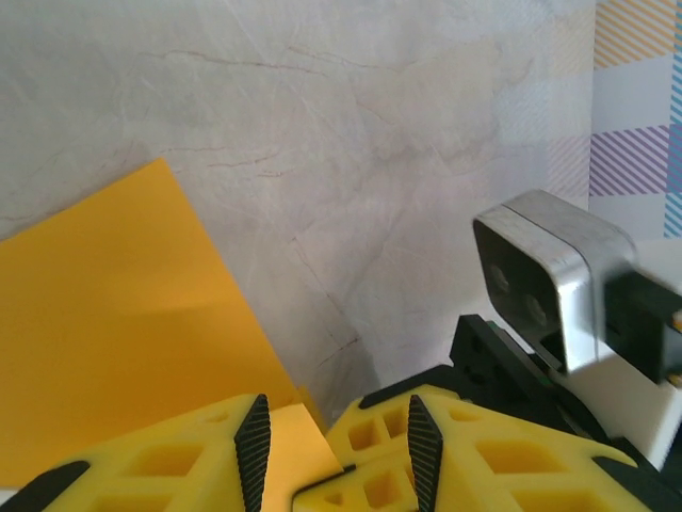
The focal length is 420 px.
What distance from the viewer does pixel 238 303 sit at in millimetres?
135

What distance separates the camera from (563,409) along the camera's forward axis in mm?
136

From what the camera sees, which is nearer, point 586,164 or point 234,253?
point 234,253

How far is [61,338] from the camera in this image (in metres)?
0.097

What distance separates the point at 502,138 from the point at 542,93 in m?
0.110

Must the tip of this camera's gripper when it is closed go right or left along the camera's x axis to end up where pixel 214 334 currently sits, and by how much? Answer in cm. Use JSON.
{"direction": "left", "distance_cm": 3.8}

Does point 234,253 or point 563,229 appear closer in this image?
point 563,229

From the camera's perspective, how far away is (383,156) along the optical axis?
0.633 feet

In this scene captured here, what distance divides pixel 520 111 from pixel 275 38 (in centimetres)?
25.2

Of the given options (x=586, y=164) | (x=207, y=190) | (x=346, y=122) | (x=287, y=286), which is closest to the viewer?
(x=207, y=190)

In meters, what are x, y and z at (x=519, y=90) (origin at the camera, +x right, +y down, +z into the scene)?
(0.144, -0.130, 0.324)

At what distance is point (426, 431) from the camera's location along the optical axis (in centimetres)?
7.8

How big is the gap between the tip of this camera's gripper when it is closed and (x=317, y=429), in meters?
0.039

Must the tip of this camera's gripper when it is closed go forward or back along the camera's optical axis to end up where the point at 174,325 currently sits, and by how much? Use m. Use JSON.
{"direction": "forward", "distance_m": 0.025}

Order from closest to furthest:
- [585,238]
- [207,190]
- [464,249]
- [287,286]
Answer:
[585,238]
[207,190]
[287,286]
[464,249]

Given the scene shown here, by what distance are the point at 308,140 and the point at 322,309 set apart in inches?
2.59

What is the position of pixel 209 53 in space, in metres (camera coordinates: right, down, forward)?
(-0.038, -0.061, 0.124)

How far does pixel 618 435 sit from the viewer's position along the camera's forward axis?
127mm

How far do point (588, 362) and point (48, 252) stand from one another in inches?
5.47

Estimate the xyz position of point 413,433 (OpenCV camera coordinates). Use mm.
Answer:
(17, 37, 88)

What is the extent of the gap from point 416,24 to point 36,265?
0.198 metres

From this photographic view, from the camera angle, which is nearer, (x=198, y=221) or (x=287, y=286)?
(x=198, y=221)

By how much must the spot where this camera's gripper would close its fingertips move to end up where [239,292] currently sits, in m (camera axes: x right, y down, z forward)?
(-0.032, -0.024, 0.042)

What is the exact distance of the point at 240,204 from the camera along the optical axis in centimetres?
13.6

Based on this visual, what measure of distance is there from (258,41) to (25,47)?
6.8 cm

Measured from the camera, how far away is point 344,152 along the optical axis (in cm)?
17.2

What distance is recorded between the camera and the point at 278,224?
14.8cm
